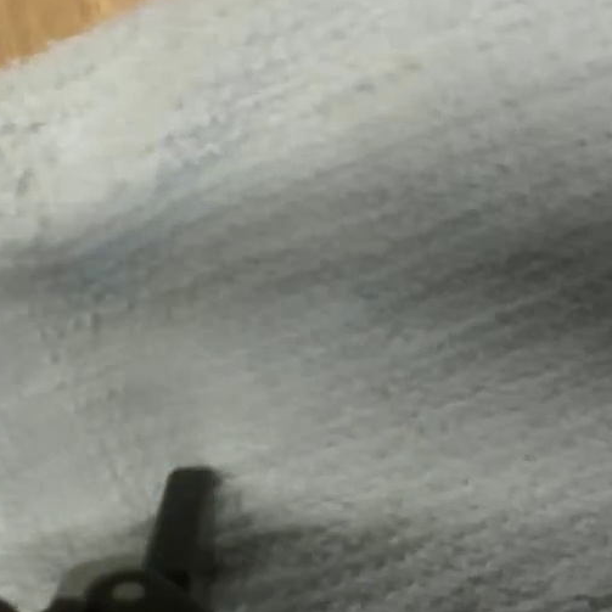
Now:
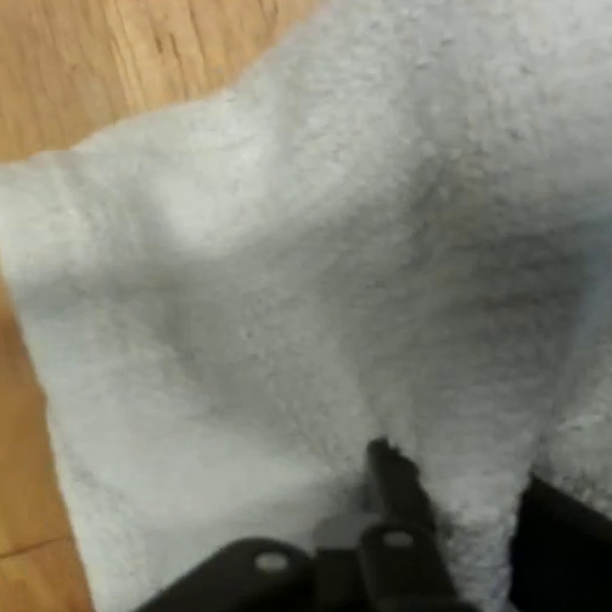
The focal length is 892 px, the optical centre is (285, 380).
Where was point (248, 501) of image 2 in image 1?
out of view
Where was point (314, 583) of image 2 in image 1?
on the gripper
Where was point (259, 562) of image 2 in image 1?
on the gripper
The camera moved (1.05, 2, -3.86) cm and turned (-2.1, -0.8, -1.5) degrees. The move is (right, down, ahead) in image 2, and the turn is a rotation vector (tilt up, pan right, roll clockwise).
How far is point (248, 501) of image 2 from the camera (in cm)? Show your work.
Same point in image 1: out of view, so can't triangulate
Depth by eye ≈ 17.9 cm
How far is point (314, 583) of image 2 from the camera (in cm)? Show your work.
Same point in image 1: it moves with the camera, so can't triangulate
Depth by eye ≈ 11.9 cm
